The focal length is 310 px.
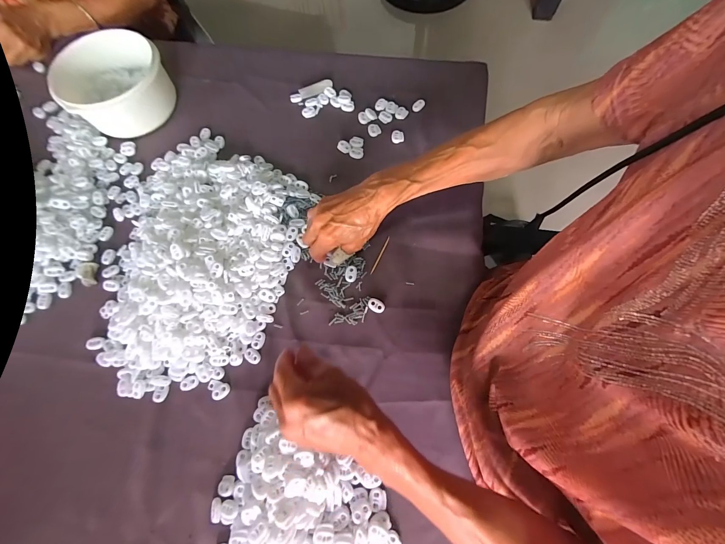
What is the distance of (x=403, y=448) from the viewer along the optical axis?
250 millimetres

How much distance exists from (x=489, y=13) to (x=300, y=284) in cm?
159.1

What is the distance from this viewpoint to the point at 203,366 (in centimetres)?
37.8

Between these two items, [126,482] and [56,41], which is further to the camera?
[56,41]

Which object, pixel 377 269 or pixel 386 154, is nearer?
pixel 377 269

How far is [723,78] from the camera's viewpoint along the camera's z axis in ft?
0.601

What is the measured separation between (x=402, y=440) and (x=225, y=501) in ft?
0.744

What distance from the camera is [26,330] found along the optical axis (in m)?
0.408

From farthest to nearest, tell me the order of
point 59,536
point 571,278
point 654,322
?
point 59,536
point 571,278
point 654,322

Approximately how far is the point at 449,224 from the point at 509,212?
642 mm

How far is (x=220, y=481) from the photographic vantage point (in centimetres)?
34.5

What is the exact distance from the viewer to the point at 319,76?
0.535 m

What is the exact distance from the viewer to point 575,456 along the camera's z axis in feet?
0.688

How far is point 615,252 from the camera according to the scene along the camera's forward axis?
0.217 meters

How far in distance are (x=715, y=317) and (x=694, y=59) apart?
16.9 cm

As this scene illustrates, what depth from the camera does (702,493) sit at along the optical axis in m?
0.143

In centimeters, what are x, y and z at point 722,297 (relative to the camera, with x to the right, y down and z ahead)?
(17.0, 1.2, 14.5)

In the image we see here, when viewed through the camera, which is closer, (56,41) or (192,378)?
(192,378)

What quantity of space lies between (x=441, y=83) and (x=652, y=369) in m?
0.507

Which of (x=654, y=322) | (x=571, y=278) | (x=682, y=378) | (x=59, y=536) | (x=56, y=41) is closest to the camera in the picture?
(x=682, y=378)

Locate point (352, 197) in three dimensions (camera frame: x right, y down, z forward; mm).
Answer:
(-12, -86, 356)

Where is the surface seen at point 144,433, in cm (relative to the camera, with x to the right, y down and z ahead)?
(-26.4, 19.5, 37.2)

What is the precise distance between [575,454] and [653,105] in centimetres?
25.2
